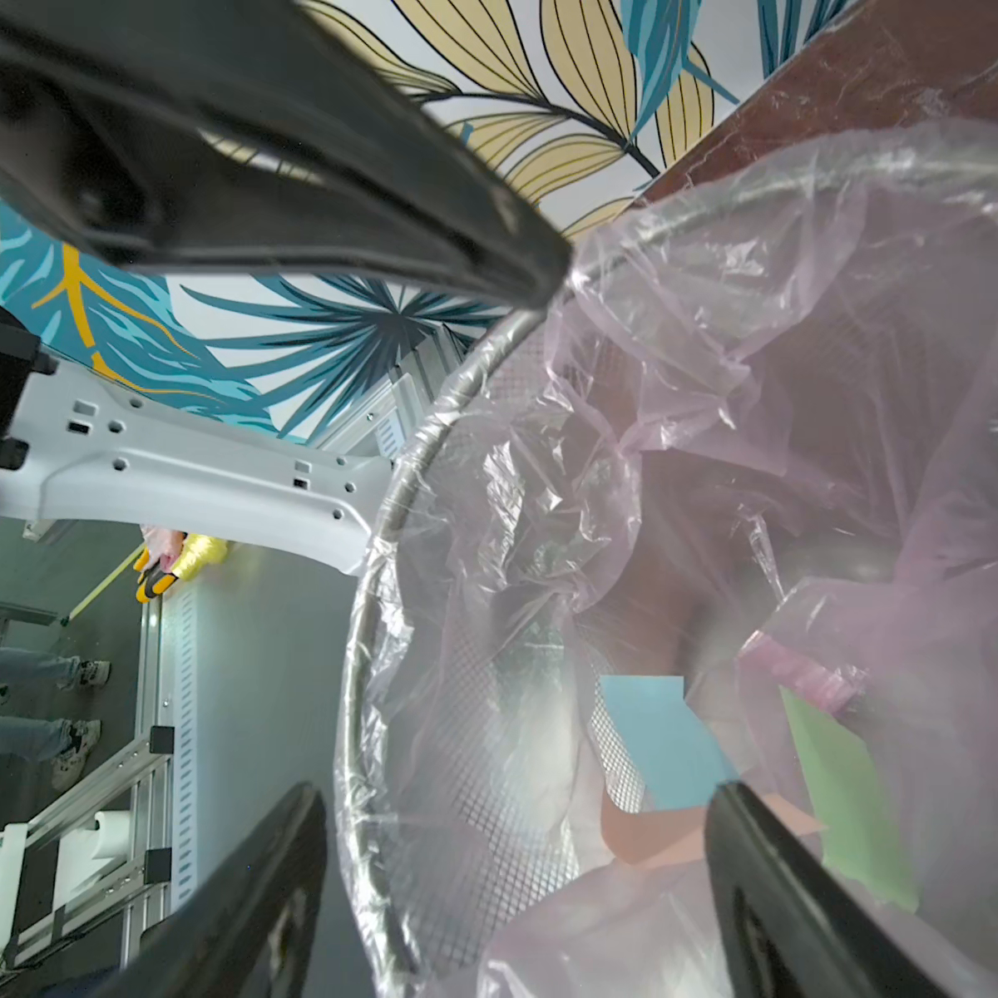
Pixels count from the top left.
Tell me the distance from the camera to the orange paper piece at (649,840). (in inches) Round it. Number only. 8
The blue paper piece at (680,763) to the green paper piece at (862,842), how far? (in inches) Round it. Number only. 3
